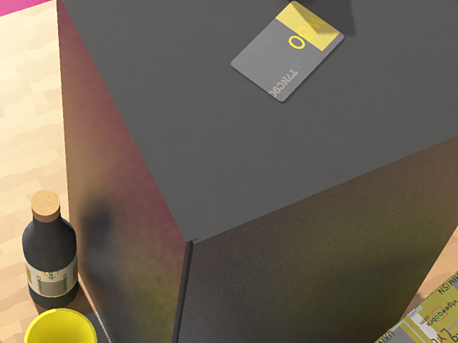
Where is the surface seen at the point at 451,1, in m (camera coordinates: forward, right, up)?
(1.007, 0.188, 0.144)

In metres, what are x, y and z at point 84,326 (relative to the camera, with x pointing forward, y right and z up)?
(1.324, -0.161, -0.172)

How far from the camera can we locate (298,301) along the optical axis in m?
1.14

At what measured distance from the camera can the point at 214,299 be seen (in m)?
1.01

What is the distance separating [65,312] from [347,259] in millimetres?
371

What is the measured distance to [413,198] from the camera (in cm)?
103.2

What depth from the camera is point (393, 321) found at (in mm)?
1394

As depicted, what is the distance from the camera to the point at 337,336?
4.358 feet

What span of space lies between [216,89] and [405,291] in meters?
0.45

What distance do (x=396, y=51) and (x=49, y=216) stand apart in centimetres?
44.1

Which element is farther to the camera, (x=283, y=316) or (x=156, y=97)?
(x=283, y=316)

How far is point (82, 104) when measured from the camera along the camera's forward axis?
104.8cm

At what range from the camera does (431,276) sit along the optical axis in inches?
58.92

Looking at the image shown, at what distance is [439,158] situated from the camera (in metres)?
0.97

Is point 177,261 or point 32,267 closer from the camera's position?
point 177,261

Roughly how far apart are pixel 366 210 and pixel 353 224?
2.1 centimetres

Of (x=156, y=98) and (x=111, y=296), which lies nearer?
(x=156, y=98)
